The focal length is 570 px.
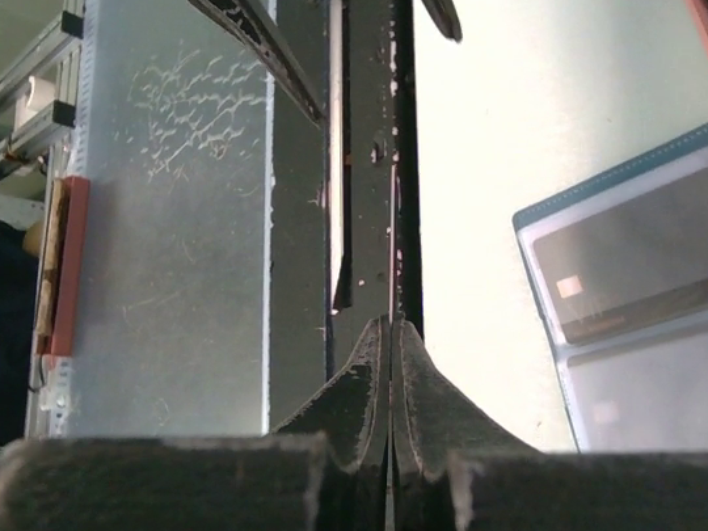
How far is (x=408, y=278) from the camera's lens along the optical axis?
34.1 centimetres

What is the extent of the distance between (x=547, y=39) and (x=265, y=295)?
0.835 feet

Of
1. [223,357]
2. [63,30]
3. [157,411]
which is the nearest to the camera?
[223,357]

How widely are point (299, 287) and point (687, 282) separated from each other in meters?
0.247

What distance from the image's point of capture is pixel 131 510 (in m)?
0.032

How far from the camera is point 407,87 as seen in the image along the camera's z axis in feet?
1.193

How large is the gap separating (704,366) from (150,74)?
57.4cm

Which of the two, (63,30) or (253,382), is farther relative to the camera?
(63,30)

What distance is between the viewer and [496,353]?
0.294 metres

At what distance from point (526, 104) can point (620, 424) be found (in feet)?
0.560

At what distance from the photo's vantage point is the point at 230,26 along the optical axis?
177mm

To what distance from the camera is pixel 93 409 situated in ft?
1.930

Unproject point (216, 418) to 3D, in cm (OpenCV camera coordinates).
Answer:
(-10.5, 11.9, 44.5)

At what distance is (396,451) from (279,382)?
33.8 centimetres

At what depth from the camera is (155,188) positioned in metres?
0.560

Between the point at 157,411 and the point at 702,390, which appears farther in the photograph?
the point at 157,411

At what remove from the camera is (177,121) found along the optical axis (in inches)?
21.57

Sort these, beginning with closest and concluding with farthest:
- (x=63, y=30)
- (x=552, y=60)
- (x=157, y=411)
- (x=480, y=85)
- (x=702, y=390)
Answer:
(x=702, y=390) < (x=552, y=60) < (x=480, y=85) < (x=157, y=411) < (x=63, y=30)

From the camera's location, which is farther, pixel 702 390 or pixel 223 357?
pixel 223 357

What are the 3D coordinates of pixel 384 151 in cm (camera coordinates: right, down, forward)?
(2.1, -7.4, 36.5)

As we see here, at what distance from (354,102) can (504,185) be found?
13.7 centimetres

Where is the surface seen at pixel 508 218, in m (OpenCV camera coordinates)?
(0.083, -0.025, 0.300)

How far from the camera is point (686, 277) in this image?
0.227 meters
